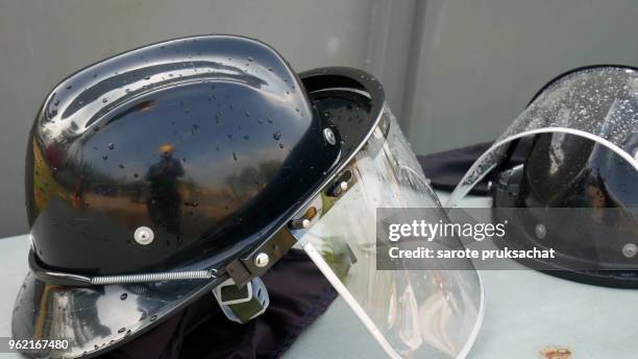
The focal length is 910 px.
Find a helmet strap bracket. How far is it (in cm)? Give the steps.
Location: (259, 256)
Endpoints: (231, 278), (292, 235)
Size in pixels = √((292 - 231)² + (278 - 235)²) = 75 px
Real size ≈ 6.5 cm
Distance from the camera = focal length × real size / size in pixels = 910 × 6.5 / 75 = 78.9 cm
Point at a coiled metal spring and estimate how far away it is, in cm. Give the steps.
Location: (154, 277)
Endpoints: (91, 281), (216, 272)
Size in pixels = √((216 - 91)² + (281 - 272)²) = 125 px
Real size ≈ 11.0 cm
Distance from the camera = focal length × real size / size in pixels = 910 × 11.0 / 125 = 80.1 cm
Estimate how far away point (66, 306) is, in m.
0.828
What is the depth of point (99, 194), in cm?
78.9
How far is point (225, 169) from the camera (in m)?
0.797
